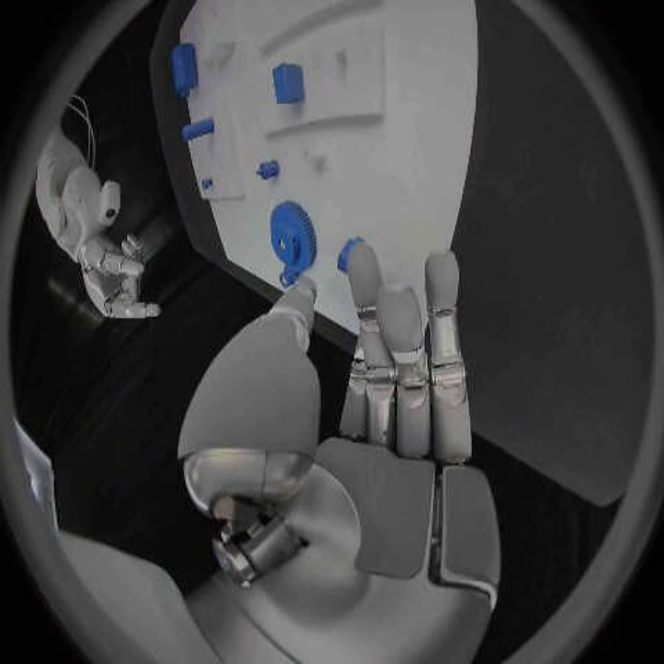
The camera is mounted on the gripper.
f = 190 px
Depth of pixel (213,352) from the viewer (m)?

0.668 meters

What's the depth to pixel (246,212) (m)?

0.229 meters

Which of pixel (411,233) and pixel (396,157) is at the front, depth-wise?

pixel (396,157)

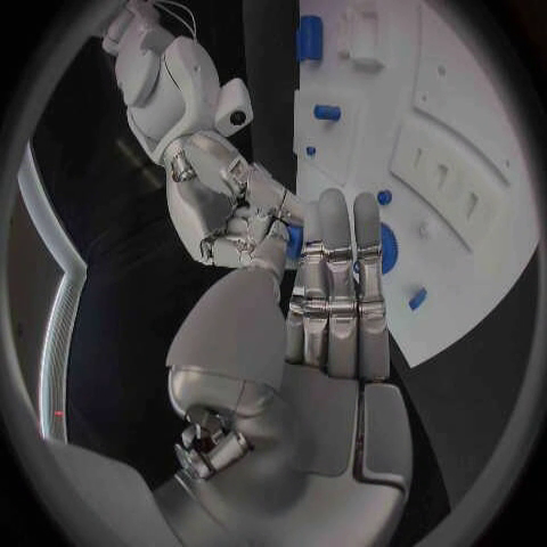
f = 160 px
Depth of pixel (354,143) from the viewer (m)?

0.158 meters

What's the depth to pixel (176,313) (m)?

0.642 meters

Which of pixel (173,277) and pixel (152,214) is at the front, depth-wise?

pixel (173,277)

